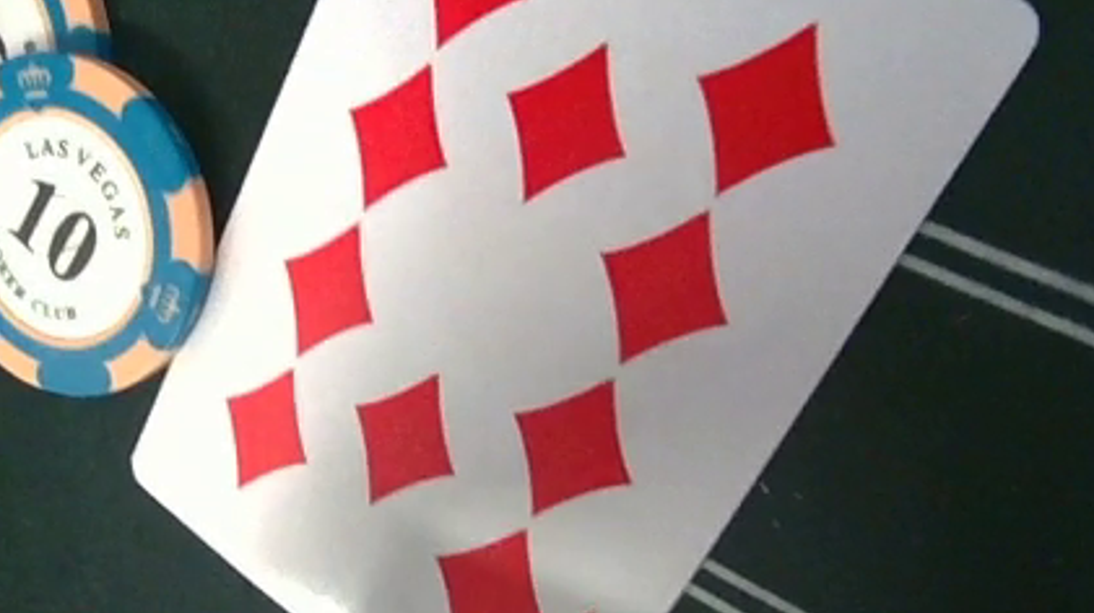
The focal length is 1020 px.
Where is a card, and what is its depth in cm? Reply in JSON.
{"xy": [622, 120], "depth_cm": 9.2}
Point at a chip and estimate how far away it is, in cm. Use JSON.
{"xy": [68, 214], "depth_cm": 11.7}
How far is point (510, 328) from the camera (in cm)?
10.0
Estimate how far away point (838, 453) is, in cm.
8.9
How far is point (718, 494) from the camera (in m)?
0.093
